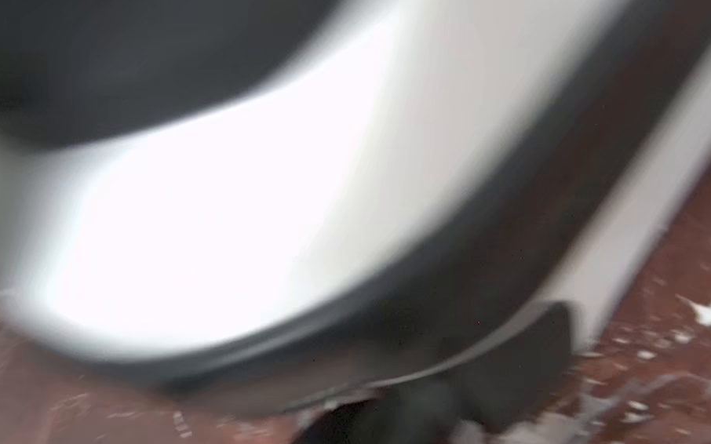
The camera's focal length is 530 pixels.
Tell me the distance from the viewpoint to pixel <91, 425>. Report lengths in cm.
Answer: 24.4 centimeters
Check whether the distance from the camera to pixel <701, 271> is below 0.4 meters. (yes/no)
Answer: yes
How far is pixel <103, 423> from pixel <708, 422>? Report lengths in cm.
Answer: 24.1 centimeters
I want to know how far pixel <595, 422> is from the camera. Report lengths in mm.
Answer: 175 millimeters
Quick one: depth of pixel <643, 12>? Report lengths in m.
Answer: 0.064 meters
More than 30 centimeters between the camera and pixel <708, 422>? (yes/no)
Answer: no
